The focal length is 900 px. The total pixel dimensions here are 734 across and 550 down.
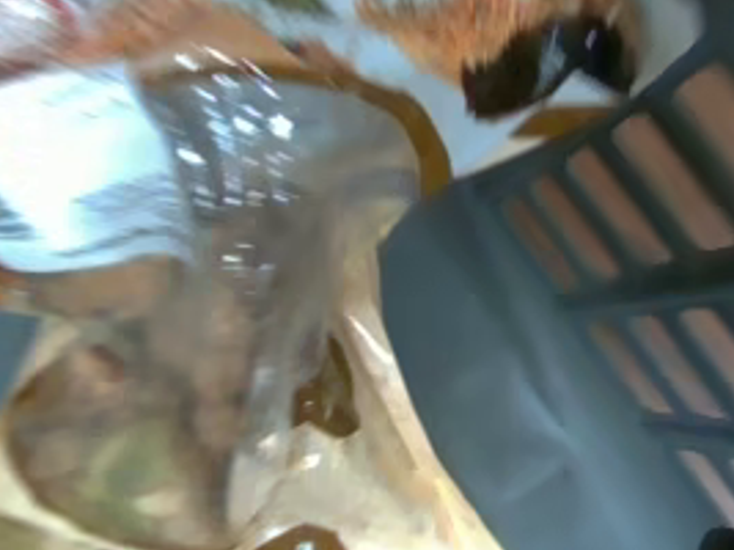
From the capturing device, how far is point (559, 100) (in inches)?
5.33

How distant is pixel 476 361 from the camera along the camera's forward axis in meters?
0.240

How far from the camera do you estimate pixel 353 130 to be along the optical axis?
0.434ft

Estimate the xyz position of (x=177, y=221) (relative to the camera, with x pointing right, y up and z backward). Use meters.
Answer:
(-0.031, 0.009, -0.140)

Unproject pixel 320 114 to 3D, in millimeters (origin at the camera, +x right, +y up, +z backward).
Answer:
(-7, 23, -129)

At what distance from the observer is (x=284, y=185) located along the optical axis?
5.42 inches

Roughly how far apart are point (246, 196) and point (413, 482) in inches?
3.43

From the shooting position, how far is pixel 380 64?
0.410 feet

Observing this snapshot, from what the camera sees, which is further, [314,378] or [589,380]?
[589,380]

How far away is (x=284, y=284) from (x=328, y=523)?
2.89 inches

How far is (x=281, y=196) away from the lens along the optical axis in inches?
5.47

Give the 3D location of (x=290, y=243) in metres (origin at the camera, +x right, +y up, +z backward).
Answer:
(-0.013, 0.005, -0.148)

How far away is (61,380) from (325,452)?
61 mm

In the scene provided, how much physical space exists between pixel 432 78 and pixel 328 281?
0.048m

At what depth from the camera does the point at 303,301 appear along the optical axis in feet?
0.529

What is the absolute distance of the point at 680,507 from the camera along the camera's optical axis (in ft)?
0.784

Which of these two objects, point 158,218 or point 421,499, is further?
point 421,499

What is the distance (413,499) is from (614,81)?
0.337 feet

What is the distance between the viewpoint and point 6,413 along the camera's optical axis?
204mm

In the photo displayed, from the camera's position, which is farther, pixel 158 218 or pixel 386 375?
pixel 386 375

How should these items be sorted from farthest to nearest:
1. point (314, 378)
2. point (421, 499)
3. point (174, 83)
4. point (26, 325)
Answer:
point (26, 325), point (421, 499), point (314, 378), point (174, 83)

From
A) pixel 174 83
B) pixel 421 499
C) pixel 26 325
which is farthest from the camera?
pixel 26 325
